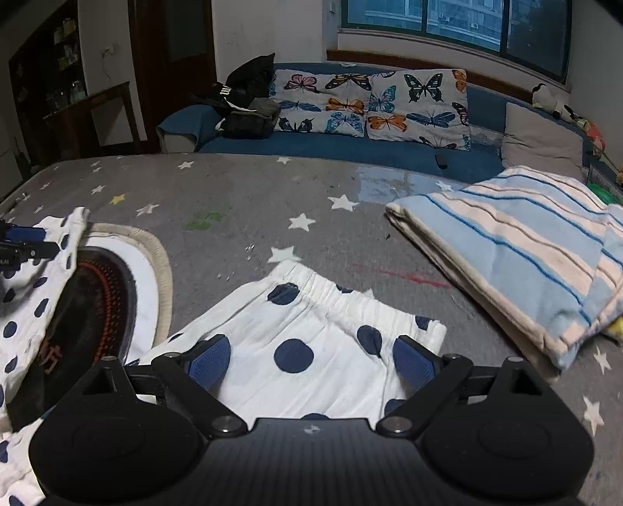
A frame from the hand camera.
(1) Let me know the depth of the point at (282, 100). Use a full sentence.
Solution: Looking through the camera, the point at (282, 100) is about 146.2 centimetres away.
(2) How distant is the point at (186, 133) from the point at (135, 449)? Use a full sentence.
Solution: The straight-line distance between the point at (135, 449) and the point at (186, 133) is 141.2 centimetres.
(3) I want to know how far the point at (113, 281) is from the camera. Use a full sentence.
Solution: Along the camera's viewing axis, the point at (113, 281) is 20.8 centimetres out.
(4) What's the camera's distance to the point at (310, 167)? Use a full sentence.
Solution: Relative to the camera, the point at (310, 167) sits at a depth of 34.1 centimetres.
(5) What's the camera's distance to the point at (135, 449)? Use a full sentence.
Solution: The point at (135, 449) sits 4.2 centimetres from the camera.
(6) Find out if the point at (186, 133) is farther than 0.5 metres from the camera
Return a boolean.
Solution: true
